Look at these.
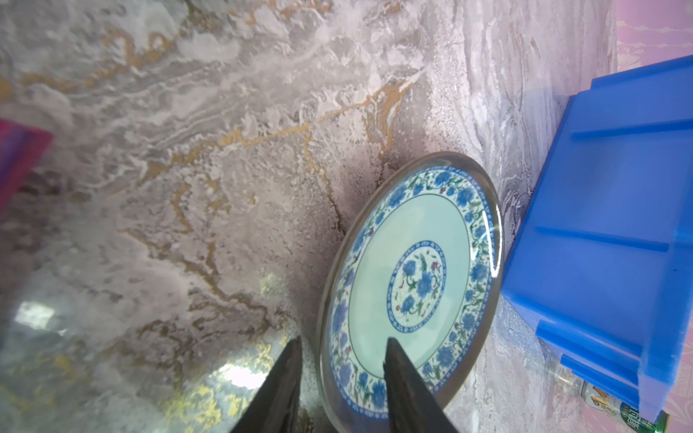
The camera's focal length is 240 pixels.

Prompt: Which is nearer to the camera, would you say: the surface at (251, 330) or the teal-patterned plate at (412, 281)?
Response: the surface at (251, 330)

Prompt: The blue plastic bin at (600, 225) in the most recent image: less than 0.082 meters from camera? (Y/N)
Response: N

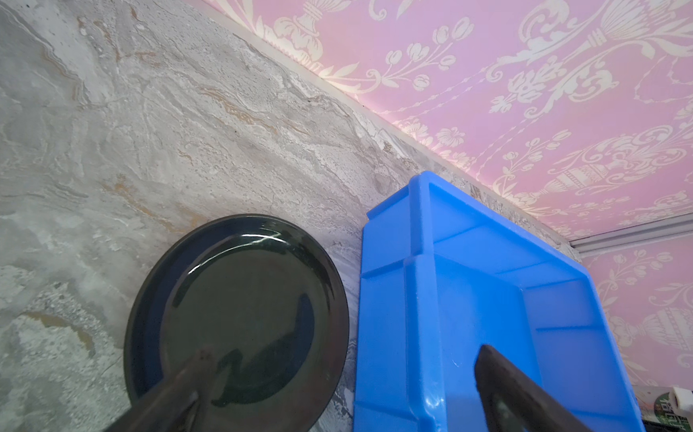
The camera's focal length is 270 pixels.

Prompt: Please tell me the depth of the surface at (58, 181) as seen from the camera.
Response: 0.165 meters

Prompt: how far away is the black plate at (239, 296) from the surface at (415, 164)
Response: 0.307 meters

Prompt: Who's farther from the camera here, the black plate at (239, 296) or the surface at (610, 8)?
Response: the surface at (610, 8)

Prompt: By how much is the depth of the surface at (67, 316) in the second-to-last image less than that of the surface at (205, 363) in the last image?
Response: 0.024 meters

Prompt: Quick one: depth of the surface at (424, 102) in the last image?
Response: 0.397 meters

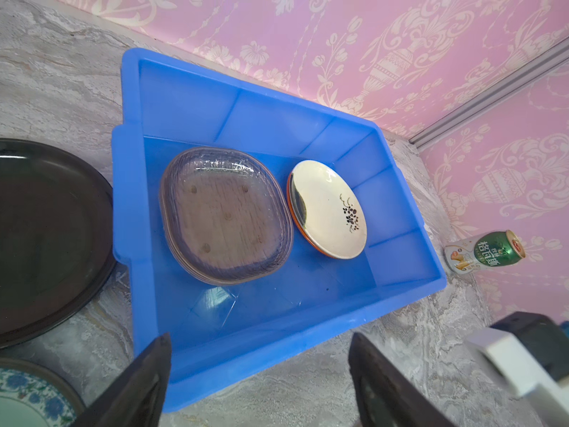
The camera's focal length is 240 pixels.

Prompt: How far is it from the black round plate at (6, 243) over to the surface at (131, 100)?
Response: 0.141 meters

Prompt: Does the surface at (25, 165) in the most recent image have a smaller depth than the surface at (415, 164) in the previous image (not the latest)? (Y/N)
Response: Y

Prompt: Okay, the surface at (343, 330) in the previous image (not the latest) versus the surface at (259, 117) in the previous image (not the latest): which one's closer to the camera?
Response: the surface at (343, 330) in the previous image (not the latest)

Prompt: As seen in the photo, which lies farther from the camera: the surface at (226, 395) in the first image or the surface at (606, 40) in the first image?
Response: the surface at (606, 40) in the first image

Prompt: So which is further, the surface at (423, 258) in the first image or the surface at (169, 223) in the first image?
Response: the surface at (423, 258) in the first image

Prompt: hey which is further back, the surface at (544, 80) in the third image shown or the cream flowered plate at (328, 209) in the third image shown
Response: the surface at (544, 80) in the third image shown

